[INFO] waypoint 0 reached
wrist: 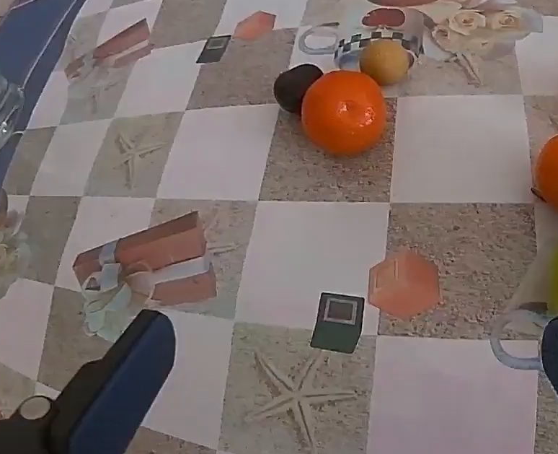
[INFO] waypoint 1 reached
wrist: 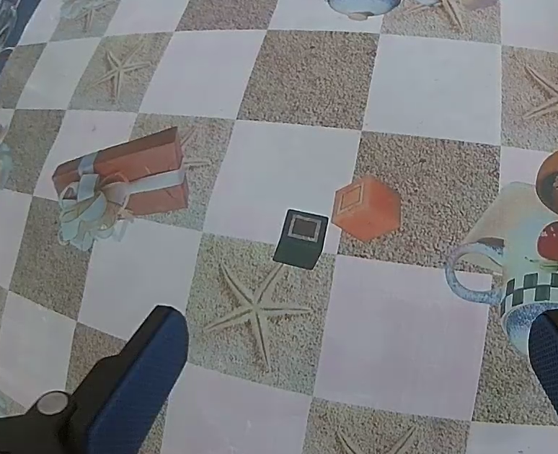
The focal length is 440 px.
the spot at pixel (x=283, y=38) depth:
9.3 inches
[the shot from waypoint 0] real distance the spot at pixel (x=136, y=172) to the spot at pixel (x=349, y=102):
5.7 inches
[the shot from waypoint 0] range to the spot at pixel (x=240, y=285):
8.2 inches
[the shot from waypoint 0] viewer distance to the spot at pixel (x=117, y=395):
3.4 inches
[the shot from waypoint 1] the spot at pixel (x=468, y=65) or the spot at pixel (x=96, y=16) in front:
the spot at pixel (x=468, y=65)
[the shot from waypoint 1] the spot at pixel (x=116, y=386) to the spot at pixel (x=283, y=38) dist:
8.2 inches
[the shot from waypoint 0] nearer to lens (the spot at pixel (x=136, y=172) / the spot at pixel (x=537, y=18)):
the spot at pixel (x=537, y=18)
